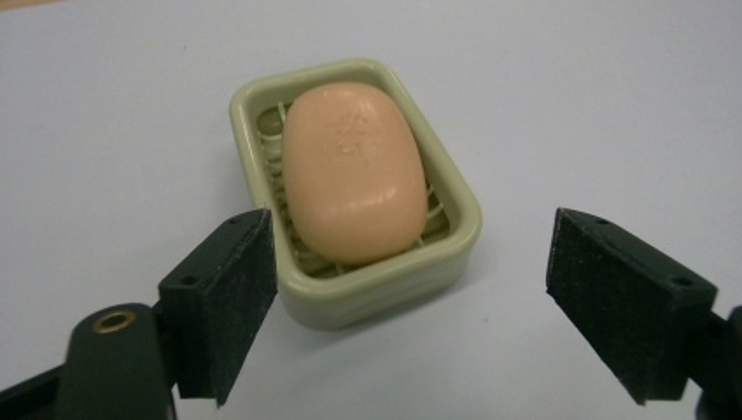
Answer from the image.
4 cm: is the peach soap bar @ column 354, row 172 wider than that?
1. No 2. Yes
2
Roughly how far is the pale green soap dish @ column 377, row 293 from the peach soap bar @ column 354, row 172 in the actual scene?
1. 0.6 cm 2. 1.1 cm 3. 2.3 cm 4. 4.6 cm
4
